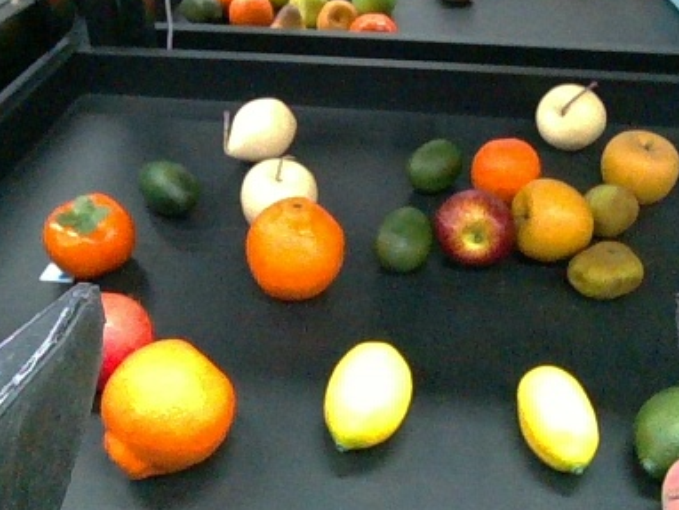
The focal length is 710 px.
Operator: If you number the objects in this photo along a horizontal line so that the orange at column 167, row 397 gets a larger number than the lemon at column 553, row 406, do you start counting from the left or right? Return JSON.
Robot: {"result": "right"}
Operator: Shifting the lemon which way, left or right in the camera view, would widen the horizontal gap between it and the orange at column 167, row 397? Return JSON.
Robot: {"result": "right"}
